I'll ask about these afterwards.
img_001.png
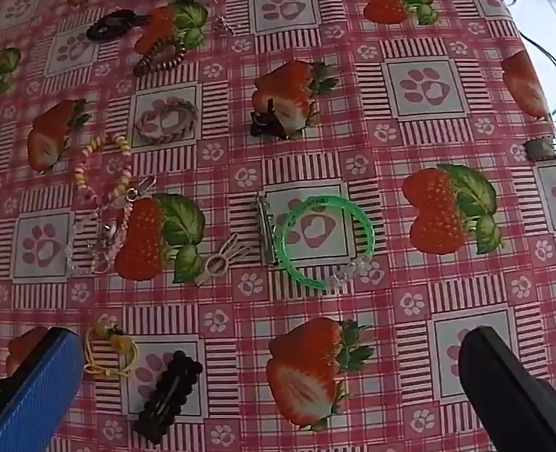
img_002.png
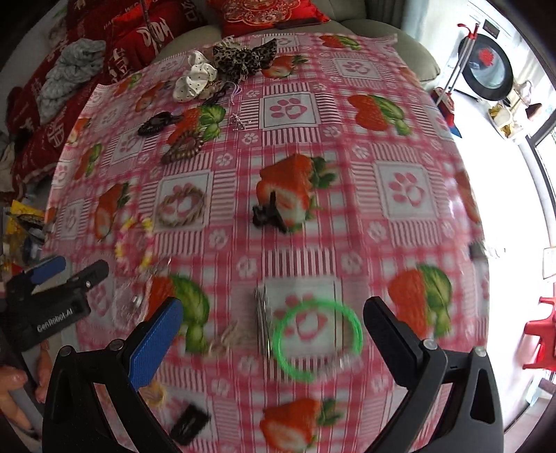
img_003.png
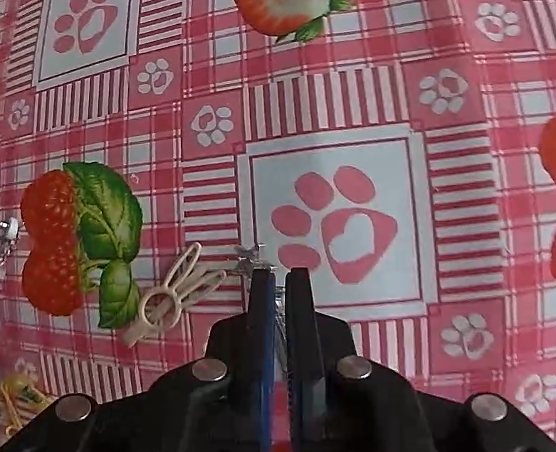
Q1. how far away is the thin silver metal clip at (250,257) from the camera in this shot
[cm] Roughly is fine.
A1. 18

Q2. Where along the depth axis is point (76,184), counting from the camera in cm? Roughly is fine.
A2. 20

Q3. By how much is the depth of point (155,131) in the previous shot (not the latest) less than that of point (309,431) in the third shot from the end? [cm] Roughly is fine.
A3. 6

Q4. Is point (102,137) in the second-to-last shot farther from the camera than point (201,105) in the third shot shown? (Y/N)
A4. Y

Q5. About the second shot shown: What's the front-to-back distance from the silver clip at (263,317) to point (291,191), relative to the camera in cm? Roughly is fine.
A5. 3

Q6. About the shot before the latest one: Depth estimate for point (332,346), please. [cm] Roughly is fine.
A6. 17

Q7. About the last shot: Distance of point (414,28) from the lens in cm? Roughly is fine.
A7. 16

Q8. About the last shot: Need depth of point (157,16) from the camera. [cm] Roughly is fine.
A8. 19

